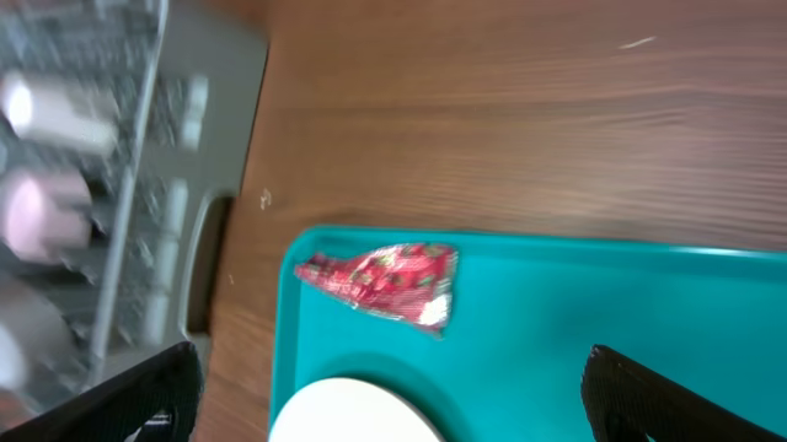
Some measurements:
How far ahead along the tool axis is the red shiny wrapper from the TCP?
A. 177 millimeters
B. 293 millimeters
A. 177 millimeters
